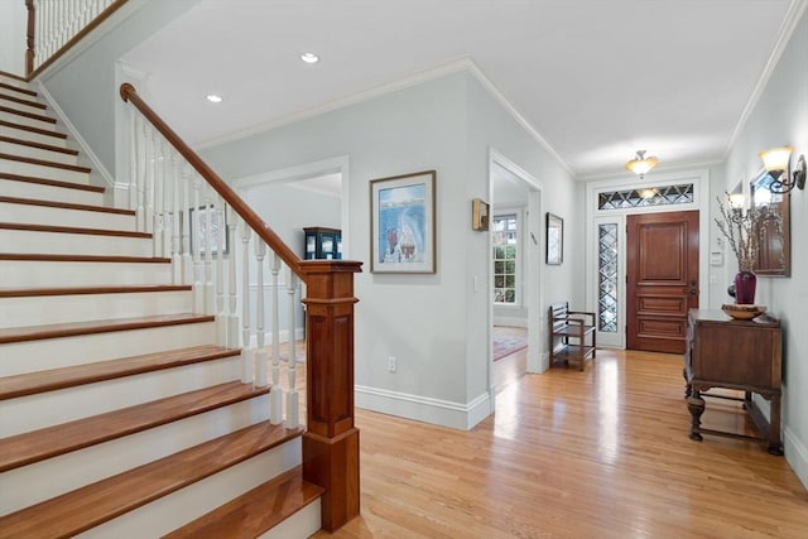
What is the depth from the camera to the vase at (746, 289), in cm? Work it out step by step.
Edges: (745, 271), (744, 304)
Real size parallel to the image plane ≈ 23.8 cm
Size in the image = √((745 - 744)² + (304 - 271)²) = 33 px
Focal length ≈ 410 px
Depth = focal length × real size / size in the image = 410 × 23.8 / 33 = 295.7 cm
